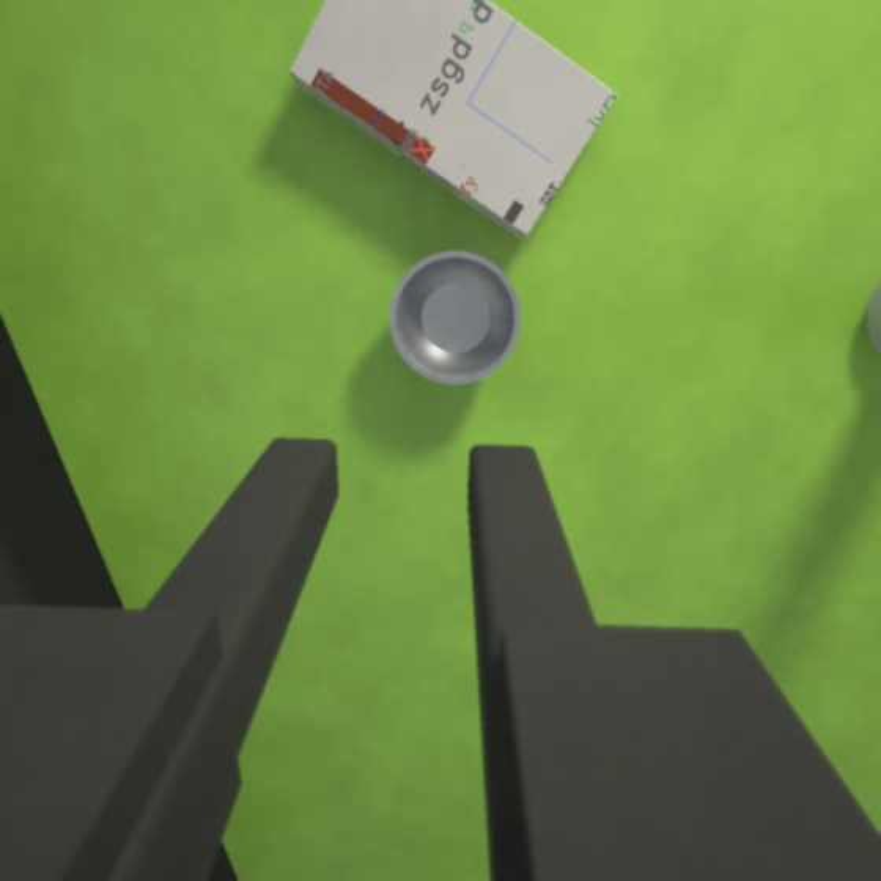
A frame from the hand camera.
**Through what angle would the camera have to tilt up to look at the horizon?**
76 deg

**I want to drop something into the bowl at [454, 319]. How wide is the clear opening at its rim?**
0.08 m

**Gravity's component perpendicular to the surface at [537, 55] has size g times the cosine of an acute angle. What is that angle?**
0 deg

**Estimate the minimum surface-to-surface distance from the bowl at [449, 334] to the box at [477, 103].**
0.03 m

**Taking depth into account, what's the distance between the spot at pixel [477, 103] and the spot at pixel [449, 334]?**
0.15 m

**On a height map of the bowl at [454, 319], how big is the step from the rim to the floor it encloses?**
0.03 m

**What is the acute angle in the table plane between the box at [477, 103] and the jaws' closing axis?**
31 deg

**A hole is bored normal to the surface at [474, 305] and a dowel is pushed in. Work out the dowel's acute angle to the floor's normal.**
0 deg

